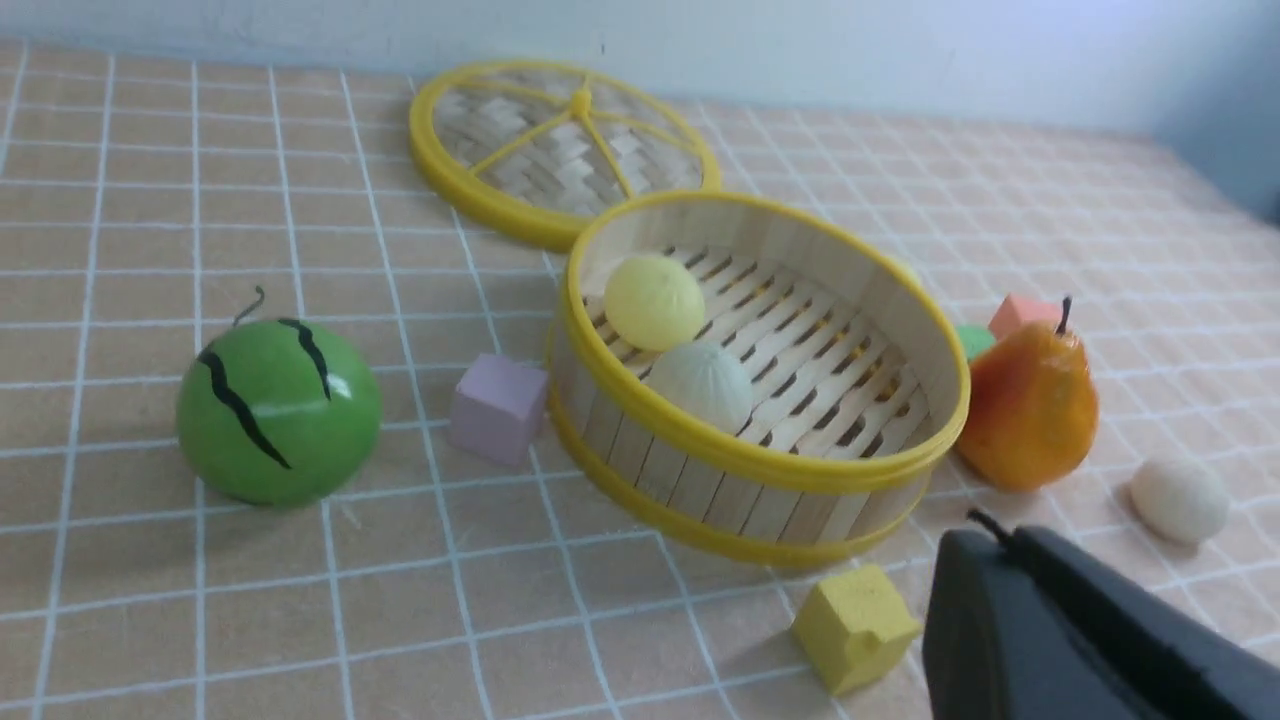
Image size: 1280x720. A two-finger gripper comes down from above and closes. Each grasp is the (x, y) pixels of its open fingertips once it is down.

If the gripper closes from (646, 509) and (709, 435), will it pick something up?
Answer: Yes

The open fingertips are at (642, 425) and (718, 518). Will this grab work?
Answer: No

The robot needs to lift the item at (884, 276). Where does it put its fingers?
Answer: [[538, 317], [707, 351]]

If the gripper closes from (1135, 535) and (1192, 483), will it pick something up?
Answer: Yes

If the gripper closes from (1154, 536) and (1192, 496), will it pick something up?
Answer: Yes

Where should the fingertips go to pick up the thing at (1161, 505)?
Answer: [[1126, 463], [1218, 550]]

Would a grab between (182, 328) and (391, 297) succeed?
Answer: No

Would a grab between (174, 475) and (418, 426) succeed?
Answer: No

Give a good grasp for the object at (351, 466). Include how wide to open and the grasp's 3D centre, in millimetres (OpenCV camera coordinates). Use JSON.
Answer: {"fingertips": [[161, 441], [394, 382]], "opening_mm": 88, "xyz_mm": [-140, 15, 355]}

